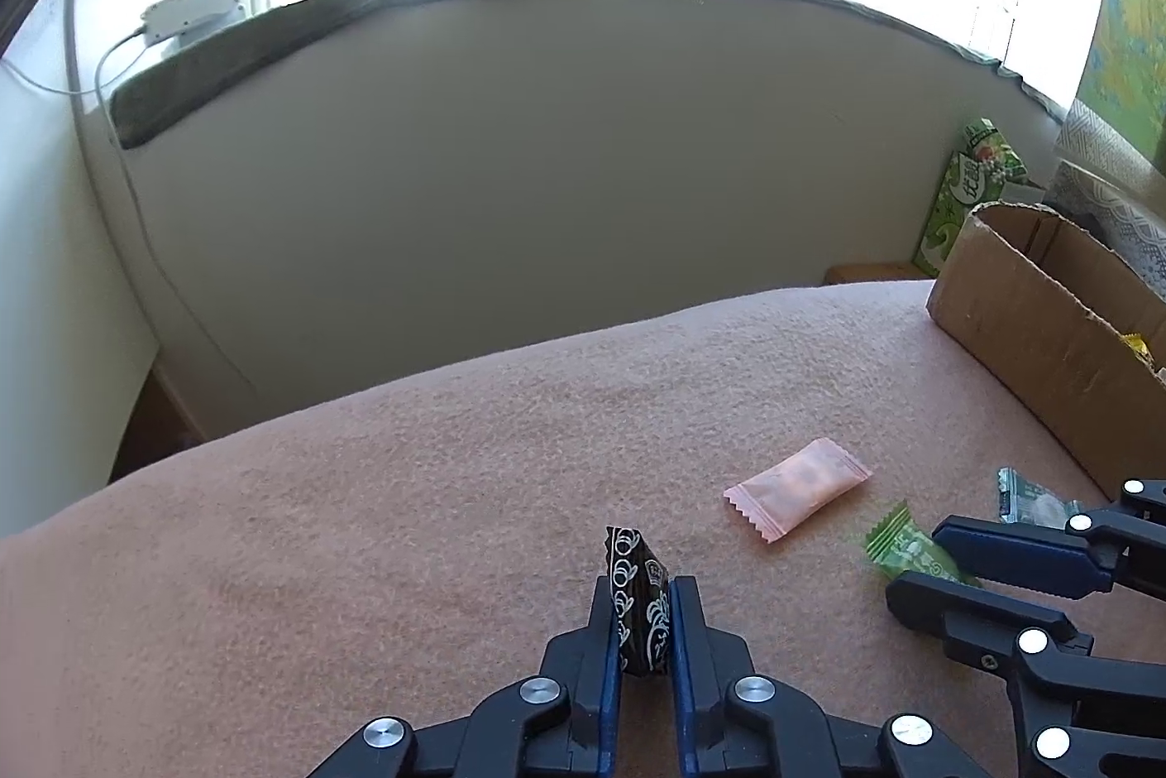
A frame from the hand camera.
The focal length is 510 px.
Input: With x growing to the right, is centre_x minus the pink candy at pixel (777, 498)'s x less than zero?
Output: Yes.
Input: Relative to the cardboard box at pixel (1029, 293), is steering to the left a move toward or away from it?
Output: Away from.
